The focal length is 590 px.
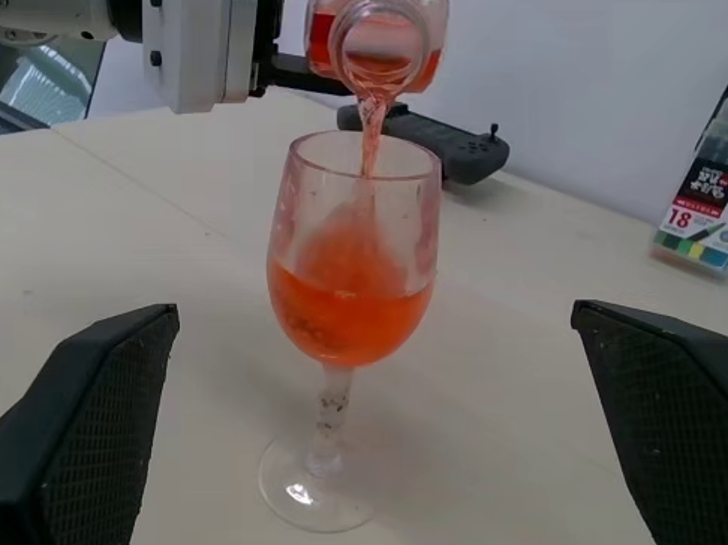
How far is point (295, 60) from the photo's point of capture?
26.1 centimetres

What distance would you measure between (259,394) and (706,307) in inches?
15.19

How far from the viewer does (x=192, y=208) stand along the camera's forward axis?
1.763 feet

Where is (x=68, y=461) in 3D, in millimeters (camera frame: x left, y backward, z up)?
(32, -61, -20)

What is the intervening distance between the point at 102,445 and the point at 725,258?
0.582 m

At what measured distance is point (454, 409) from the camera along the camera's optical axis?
0.351 m

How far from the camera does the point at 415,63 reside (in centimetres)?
22.9

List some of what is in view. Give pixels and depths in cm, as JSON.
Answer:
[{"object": "orange drink", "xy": [369, 131], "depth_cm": 23.7}]

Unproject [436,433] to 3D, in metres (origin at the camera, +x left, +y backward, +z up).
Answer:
(-0.040, -0.332, -0.089)

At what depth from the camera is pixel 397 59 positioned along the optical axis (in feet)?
0.742

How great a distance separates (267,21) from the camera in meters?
0.227

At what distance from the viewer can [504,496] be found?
0.985 feet

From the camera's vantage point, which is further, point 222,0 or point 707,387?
point 222,0

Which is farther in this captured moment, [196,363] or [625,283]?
[625,283]

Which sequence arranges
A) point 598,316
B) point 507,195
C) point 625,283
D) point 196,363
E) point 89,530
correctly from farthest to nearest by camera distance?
point 507,195
point 625,283
point 196,363
point 598,316
point 89,530

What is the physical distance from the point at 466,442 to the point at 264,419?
0.112 m

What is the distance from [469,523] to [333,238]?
16.2 centimetres

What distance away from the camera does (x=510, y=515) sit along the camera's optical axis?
290 mm
